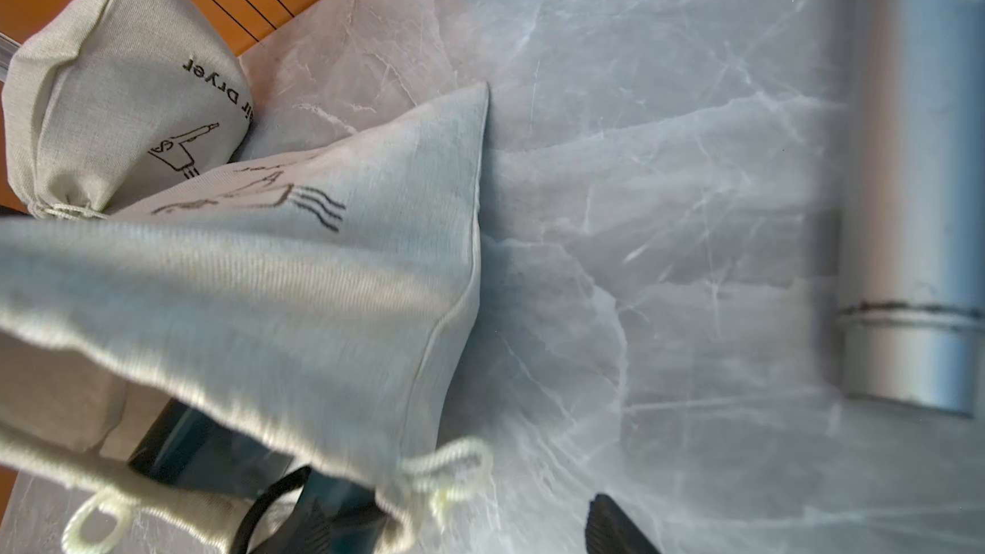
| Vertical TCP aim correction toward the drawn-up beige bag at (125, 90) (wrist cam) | up |
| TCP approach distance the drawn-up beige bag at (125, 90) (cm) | 27.7 |
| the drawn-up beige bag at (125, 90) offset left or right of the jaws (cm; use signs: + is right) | -26.7 |
